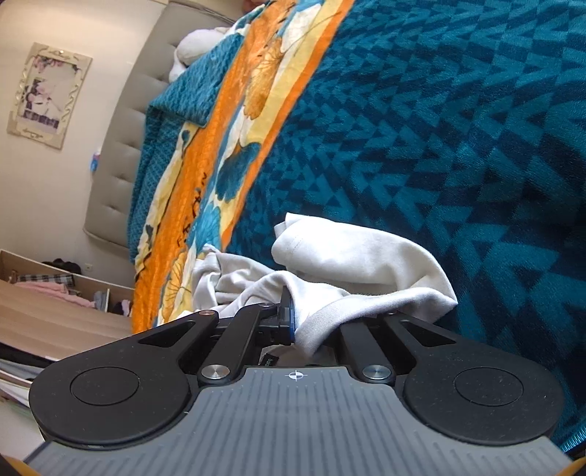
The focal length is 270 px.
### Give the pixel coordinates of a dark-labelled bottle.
I don't see any dark-labelled bottle in this image.

### Locate the beige tufted headboard and estimate the distance from the camera (metres).
[121, 154], 1.53 metres

### Give the pixel coordinates of the bed.
[457, 147]

